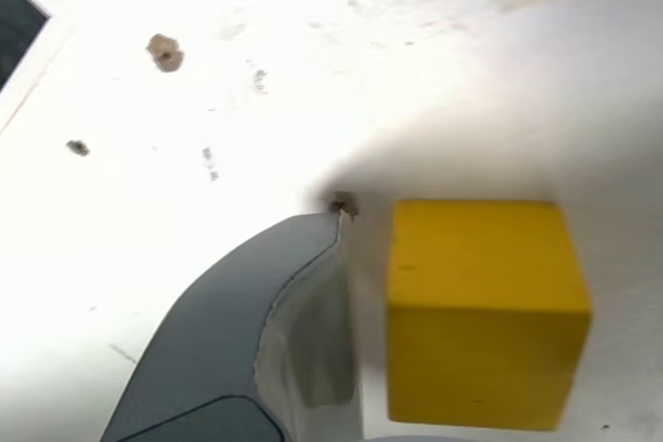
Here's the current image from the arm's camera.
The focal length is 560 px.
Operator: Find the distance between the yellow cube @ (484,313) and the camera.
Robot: 108 millimetres
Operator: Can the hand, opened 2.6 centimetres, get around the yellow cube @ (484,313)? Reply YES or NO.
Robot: NO
